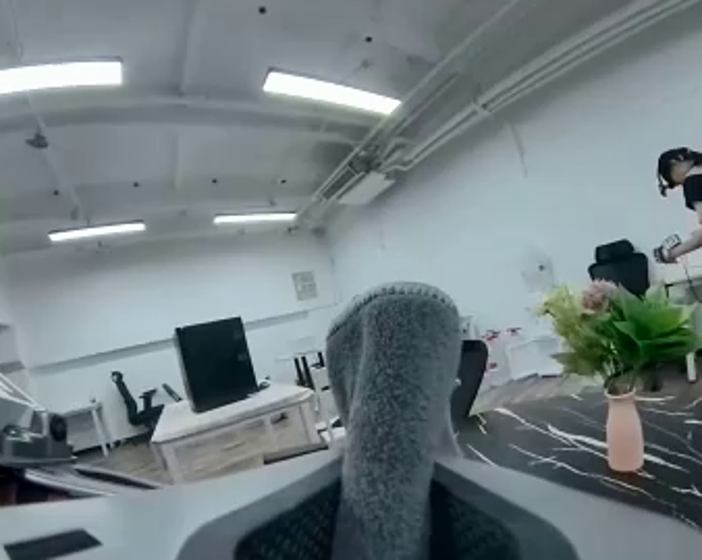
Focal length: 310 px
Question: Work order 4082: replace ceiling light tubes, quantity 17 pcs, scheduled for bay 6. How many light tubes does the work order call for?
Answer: 17 pcs

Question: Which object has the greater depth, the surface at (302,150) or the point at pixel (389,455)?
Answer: surface at (302,150)

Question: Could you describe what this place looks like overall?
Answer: It's a white-walled room with bright strip lights and pipes running along the ceiling. A grey fuzzy cloth stands out in the foreground, with tables, a dark screen and office chairs around the room. A person is partly visible at the right edge.

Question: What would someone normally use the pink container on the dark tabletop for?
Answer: Holding flowers

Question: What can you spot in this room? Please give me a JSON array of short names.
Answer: ["grey cloth", "pink vase", "flowers and green leaves", "black marble-patterned tabletop", "black screen", "white table", "black office chair", "ceiling lights", "person"]

